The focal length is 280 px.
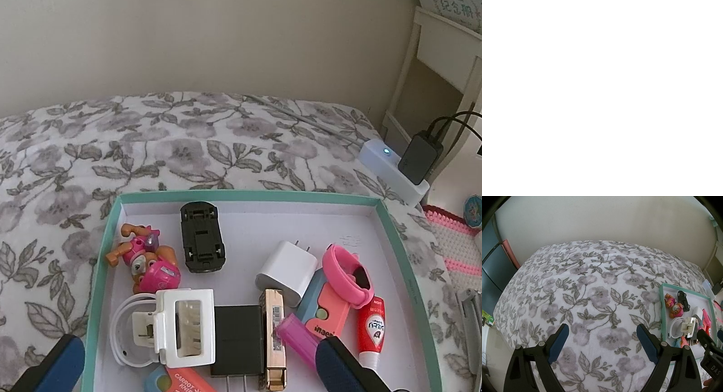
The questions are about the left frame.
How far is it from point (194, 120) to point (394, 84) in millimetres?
470

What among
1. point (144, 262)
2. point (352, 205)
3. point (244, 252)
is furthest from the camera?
point (352, 205)

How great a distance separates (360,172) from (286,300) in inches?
9.85

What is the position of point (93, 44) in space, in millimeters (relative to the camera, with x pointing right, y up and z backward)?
(-272, 324, -449)

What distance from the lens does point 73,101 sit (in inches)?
20.11

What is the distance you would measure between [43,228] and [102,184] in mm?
91

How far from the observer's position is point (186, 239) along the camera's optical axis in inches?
9.49

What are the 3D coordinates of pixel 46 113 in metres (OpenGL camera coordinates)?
(-0.382, 0.193, -0.456)

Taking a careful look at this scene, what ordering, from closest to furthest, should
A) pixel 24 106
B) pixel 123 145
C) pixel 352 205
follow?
pixel 352 205
pixel 123 145
pixel 24 106

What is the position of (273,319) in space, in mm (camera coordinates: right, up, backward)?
(27, -92, -198)

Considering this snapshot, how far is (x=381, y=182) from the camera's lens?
0.381 meters

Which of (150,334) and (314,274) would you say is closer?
(150,334)

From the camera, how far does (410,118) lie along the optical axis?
56.3 cm

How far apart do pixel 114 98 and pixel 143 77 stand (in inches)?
2.93

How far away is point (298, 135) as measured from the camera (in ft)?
1.416

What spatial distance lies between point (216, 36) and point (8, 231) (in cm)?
48.2

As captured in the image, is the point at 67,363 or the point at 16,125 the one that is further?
the point at 16,125

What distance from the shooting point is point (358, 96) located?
0.571 m

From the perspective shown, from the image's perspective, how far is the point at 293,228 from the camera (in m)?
0.292

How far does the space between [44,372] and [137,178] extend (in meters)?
0.290

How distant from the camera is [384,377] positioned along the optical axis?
0.189 meters

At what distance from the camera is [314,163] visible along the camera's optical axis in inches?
15.08

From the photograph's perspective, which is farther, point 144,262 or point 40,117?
point 40,117
